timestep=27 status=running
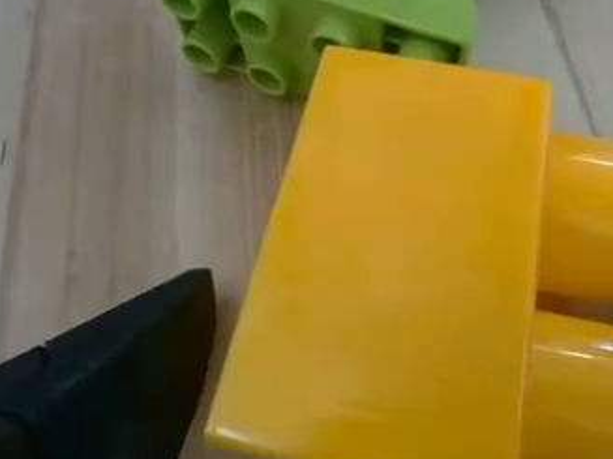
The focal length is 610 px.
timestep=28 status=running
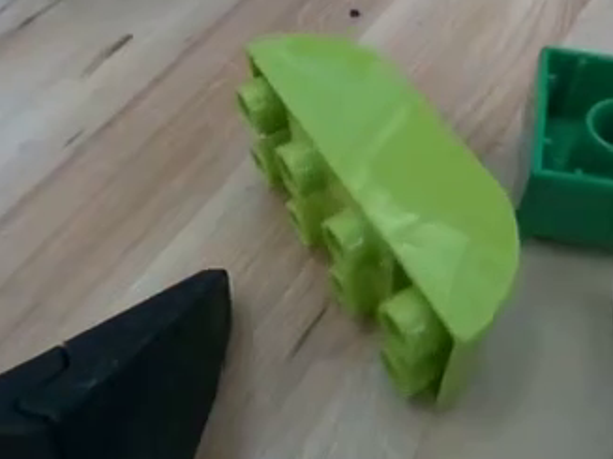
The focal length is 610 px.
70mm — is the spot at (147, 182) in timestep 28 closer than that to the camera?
no

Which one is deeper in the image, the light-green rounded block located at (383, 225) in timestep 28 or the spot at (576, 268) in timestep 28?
the spot at (576, 268) in timestep 28

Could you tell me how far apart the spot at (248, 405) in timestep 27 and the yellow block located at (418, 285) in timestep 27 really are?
26mm

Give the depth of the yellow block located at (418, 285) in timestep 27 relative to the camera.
80mm

